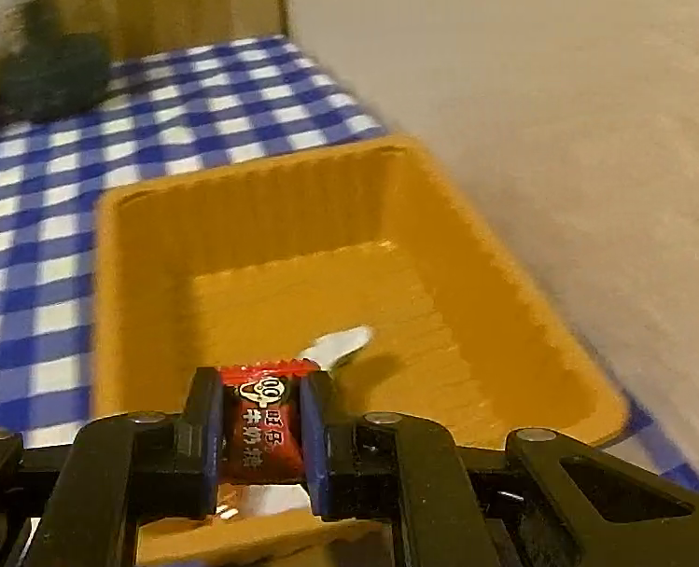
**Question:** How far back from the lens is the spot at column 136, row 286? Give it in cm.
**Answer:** Maybe 38.9 cm.

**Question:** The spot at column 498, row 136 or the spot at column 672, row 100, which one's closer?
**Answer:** The spot at column 672, row 100 is nearer.

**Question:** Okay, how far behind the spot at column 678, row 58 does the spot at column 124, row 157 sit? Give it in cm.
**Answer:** The spot at column 124, row 157 is farther by 32.8 cm.

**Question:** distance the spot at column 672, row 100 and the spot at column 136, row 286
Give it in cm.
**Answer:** Best guess: 30.1 cm.

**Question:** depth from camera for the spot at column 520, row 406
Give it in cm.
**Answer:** Around 33.7 cm.

